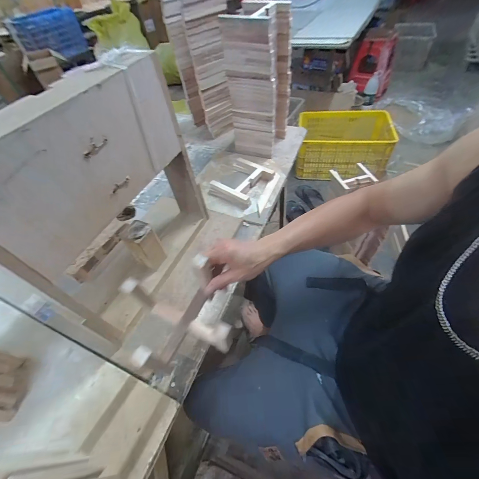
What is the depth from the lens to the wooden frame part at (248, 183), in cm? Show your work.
Opposite edges: (208, 191), (275, 173)
Real size parallel to the image plane ≈ 23.3 cm
Size in pixels = √((275 − 208)² + (191 − 173)²) = 69 px
Focal length ≈ 250 px
Distance from the camera = focal length × real size / size in pixels = 250 × 23.3 / 69 = 84.4 cm
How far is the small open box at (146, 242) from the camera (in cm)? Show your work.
Opposite edges: (129, 224), (160, 266)
Real size parallel to the image plane ≈ 12.6 cm
Size in pixels = √((160 − 129)² + (266 − 224)²) = 52 px
Distance from the camera = focal length × real size / size in pixels = 250 × 12.6 / 52 = 60.6 cm
